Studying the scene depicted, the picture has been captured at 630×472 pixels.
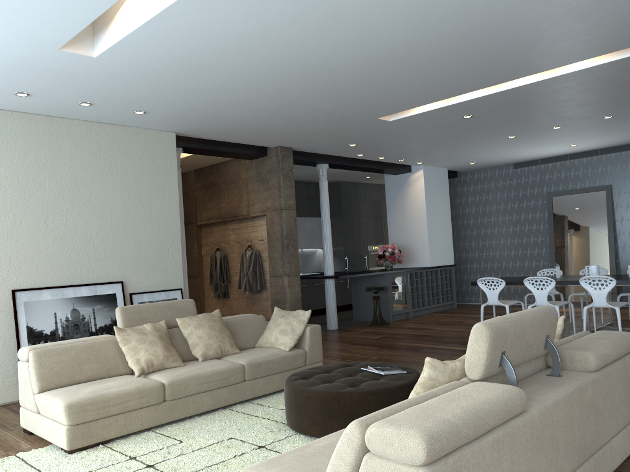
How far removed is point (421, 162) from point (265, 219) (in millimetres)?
3681

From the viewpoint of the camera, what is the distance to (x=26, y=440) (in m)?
4.26

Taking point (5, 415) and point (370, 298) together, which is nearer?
point (5, 415)

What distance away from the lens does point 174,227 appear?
23.0 ft

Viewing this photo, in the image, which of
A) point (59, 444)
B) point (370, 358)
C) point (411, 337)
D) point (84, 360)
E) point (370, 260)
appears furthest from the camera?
point (370, 260)

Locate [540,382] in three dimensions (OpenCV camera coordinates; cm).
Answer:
(112, 73, 273)

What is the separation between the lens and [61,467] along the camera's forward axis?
3.56m

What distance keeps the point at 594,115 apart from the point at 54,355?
7265 millimetres

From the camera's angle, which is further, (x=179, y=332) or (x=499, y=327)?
(x=179, y=332)

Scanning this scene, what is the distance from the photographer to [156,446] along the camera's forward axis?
3.87 m

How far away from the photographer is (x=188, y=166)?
964 cm

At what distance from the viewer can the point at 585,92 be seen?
6.39 m

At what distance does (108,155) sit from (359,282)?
5582 millimetres

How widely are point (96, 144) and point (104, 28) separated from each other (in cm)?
230

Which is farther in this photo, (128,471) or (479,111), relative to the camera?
(479,111)

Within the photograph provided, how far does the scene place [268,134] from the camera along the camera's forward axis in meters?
7.54

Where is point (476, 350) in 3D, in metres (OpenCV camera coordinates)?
(0.72, 0.51, 2.44)

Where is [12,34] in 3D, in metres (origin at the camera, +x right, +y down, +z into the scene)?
(-2.16, -1.44, 3.92)

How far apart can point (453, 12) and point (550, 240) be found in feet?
26.7

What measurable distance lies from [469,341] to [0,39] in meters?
3.84

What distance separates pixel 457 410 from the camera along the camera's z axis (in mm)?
1985

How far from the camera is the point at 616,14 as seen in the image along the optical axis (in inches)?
166

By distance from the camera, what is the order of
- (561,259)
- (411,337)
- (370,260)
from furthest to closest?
(370,260), (561,259), (411,337)
